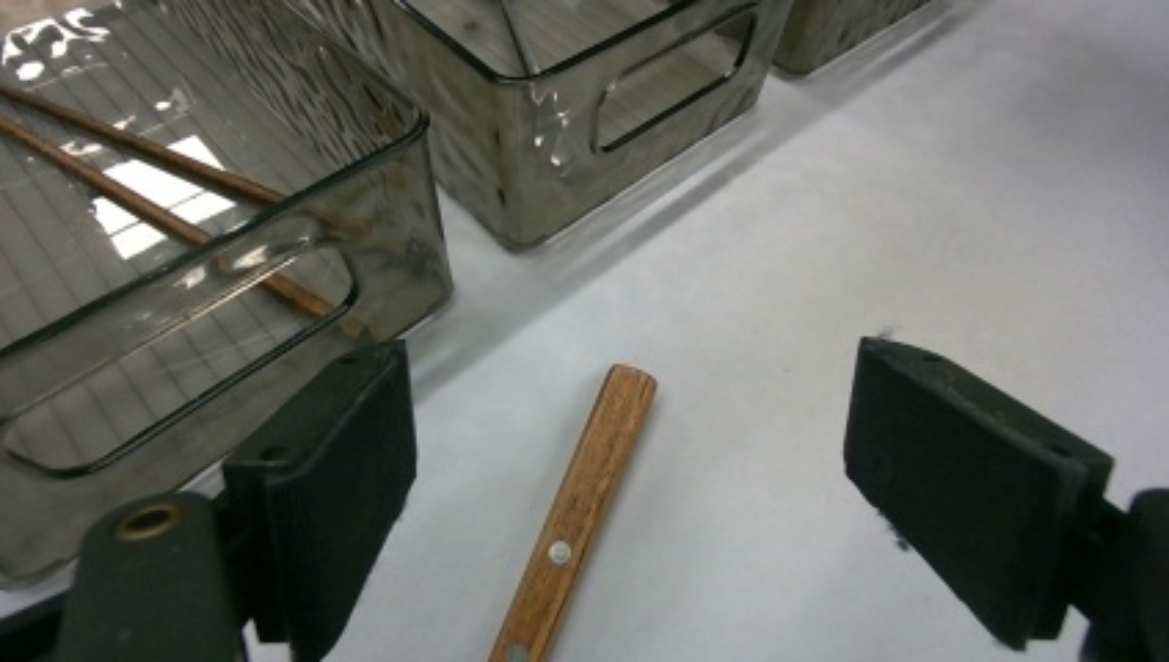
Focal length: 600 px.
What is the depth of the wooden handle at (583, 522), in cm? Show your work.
Actual size ≈ 1.5 cm
Edge pixels: (552, 510), (600, 530)
Apparent size = √((600 - 552)² + (530 - 510)²) = 52 px
Depth = focal length × actual size / apparent size = 600 × 1.5 / 52 = 17.3 cm
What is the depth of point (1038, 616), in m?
0.066
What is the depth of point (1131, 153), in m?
0.282
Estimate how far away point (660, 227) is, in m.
0.241
